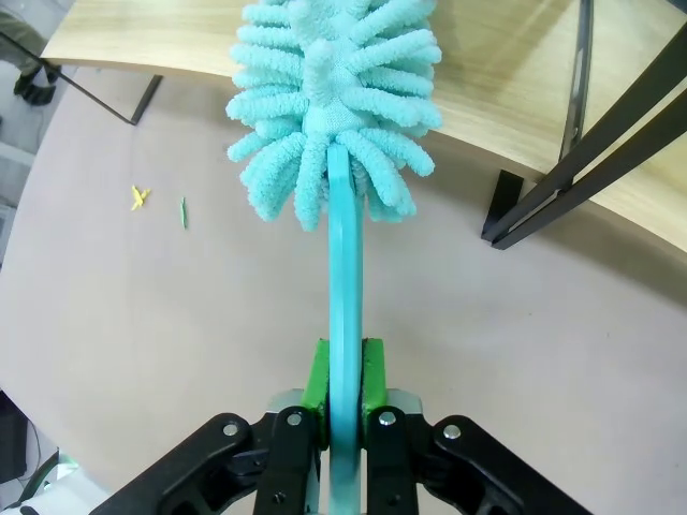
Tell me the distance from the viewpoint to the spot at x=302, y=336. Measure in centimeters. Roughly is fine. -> It's 34 centimeters away.
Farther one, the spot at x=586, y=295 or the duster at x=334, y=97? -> Farther: the spot at x=586, y=295
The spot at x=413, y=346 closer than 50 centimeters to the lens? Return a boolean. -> true
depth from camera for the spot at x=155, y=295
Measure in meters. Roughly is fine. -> Maybe 0.37 meters.
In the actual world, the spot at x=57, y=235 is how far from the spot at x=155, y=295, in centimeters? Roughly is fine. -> approx 19 centimeters
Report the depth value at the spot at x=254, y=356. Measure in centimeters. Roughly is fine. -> Maybe 34 centimeters.
